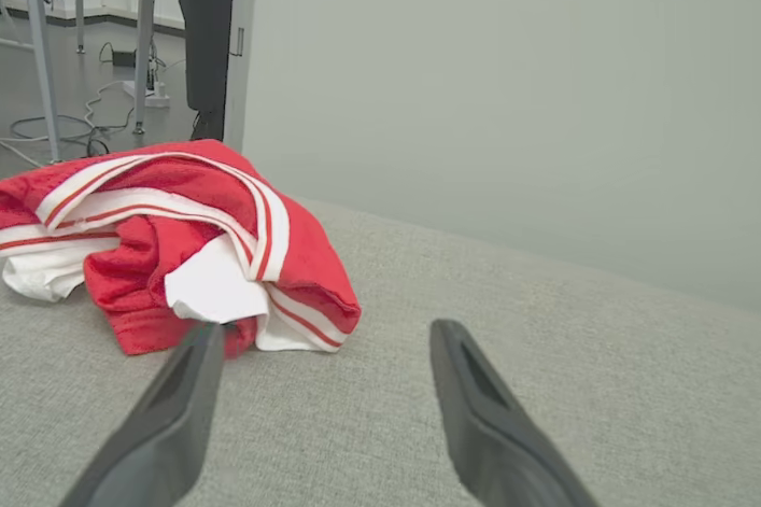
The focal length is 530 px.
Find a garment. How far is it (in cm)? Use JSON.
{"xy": [175, 245], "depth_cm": 27.6}
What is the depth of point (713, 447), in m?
0.277
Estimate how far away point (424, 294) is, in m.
0.367
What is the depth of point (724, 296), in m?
0.651
